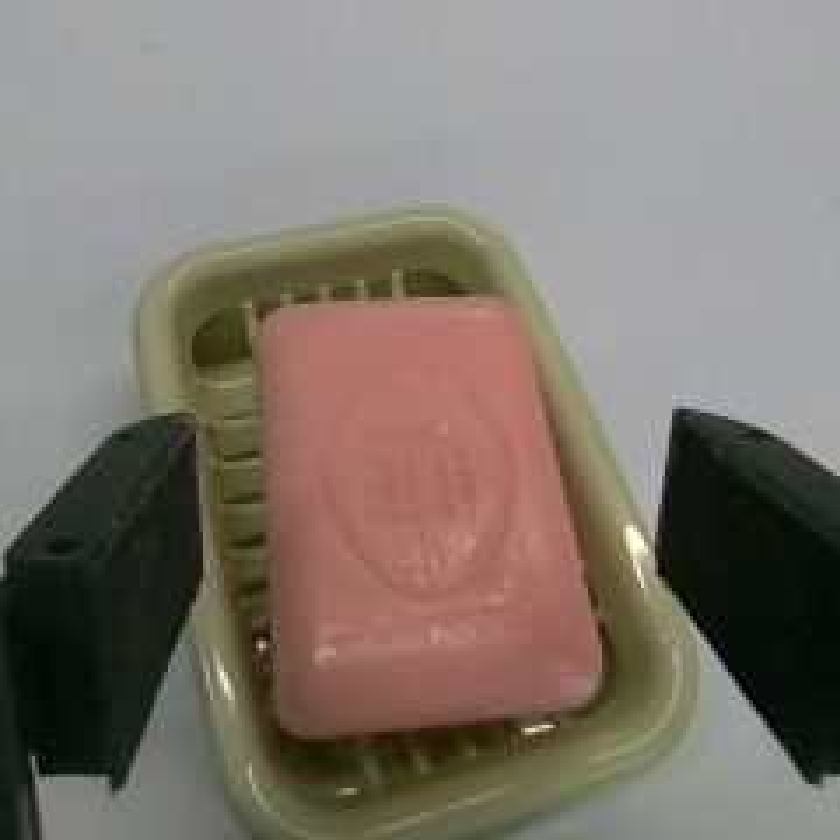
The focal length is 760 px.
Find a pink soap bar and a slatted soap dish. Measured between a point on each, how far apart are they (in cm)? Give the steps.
Pink soap bar: pixel (435, 628), depth ≈ 11.8 cm
Slatted soap dish: pixel (439, 782), depth ≈ 12.2 cm
Difference across the image ≈ 2.6 cm
Depth difference = 12.2 - 11.8 = 0.4 cm
Distance = sqrt(difference across the image^2 + depth difference^2) = sqrt(2.6^2 + 0.4^2) = 2.6 cm
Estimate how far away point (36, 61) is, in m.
0.23
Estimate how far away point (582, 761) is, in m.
0.12
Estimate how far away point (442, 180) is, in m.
0.22
